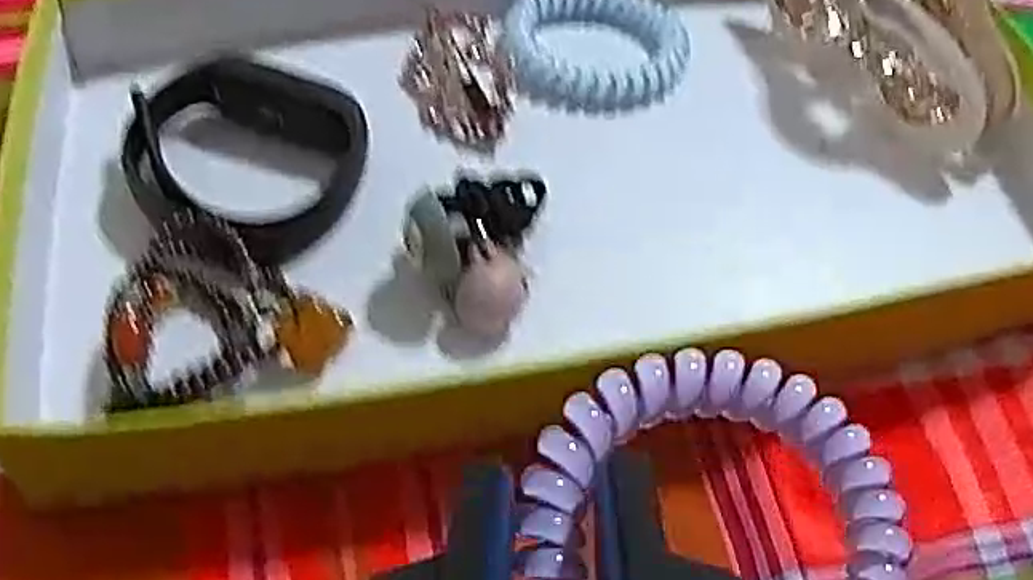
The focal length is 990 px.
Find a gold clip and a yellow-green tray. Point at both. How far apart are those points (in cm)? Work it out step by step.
Gold clip: at (461, 77), depth: about 27.2 cm
Yellow-green tray: at (458, 419), depth: about 19.1 cm
Difference across the image: about 8.0 cm
Depth difference = 27.2 - 19.1 = 8.1 cm
Total distance = sqrt(difference across the image^2 + depth difference^2) = sqrt(8.0^2 + 8.1^2) = 11.4 cm
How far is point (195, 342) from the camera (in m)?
0.213
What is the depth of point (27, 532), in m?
0.179
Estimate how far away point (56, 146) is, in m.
0.244
